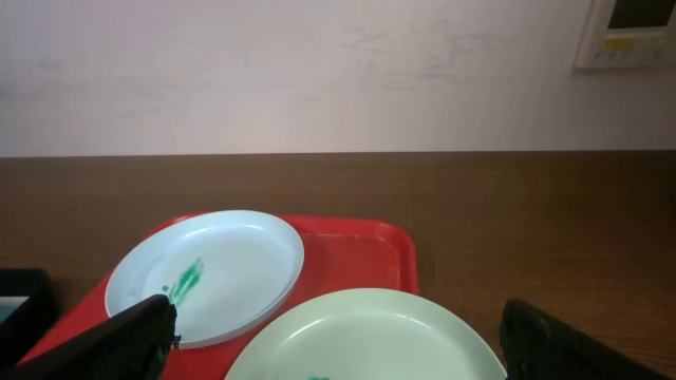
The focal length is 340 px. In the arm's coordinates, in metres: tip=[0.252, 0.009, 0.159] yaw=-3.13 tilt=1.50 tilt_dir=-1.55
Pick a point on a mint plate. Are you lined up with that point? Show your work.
Mint plate: at (371, 335)
Spot straight below the gripper: below the image
Gap right in the image: about 0.020 m
Gap up in the image: about 0.117 m
Image right, in the arm's axes = (cos(yaw), sin(yaw)) = (cos(-3.13), sin(-3.13)) = (-1.000, -0.012)
Image up, in the arm's axes = (-sin(yaw), cos(yaw)) = (0.012, -1.000)
Move = gap right * image right + gap up * image up = 0.020 * (-1.000, -0.012) + 0.117 * (0.012, -1.000) = (-0.019, -0.117) m
New position = tip + move = (0.252, 0.009) + (-0.019, -0.117) = (0.233, -0.108) m
Length of the move = sqrt((-0.019)^2 + (-0.117)^2) = 0.119 m
Lined up (within 0.02 m)? 0.119 >= 0.02, so no
